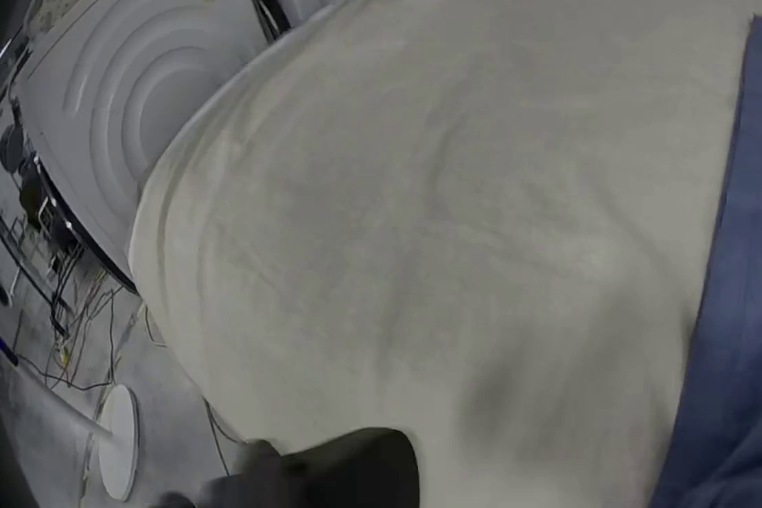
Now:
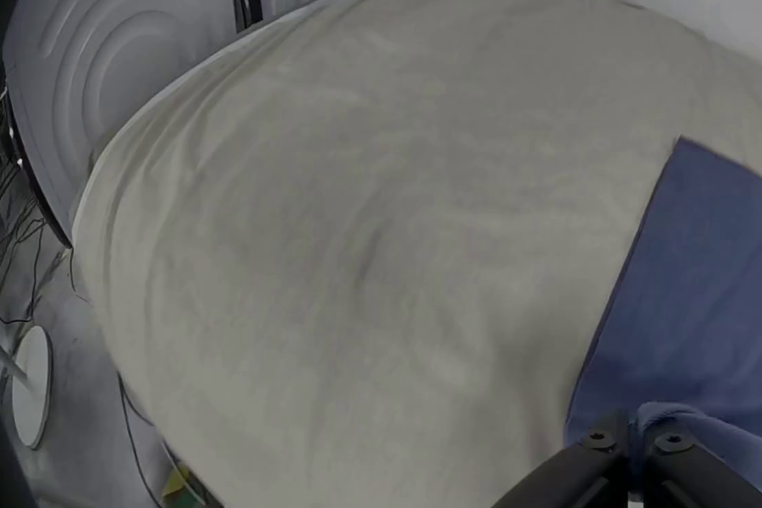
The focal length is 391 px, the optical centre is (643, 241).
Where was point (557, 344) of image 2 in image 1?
[680, 201]
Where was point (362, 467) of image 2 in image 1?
[447, 387]
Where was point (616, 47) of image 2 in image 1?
out of view
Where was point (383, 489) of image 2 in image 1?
[476, 411]
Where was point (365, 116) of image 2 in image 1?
[418, 52]
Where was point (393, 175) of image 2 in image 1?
[457, 86]
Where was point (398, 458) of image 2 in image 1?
[495, 366]
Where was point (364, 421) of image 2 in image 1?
[447, 327]
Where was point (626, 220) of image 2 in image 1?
[723, 84]
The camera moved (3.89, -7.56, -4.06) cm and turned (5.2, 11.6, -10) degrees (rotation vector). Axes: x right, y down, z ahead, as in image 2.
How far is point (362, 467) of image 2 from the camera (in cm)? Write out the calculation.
Same point in image 1: (447, 387)
Lens distortion: too large to triangulate
Estimated depth ≈ 16.9 cm
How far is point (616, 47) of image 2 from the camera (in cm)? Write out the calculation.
Same point in image 1: out of view, so can't triangulate
Estimated depth ≈ 66.0 cm
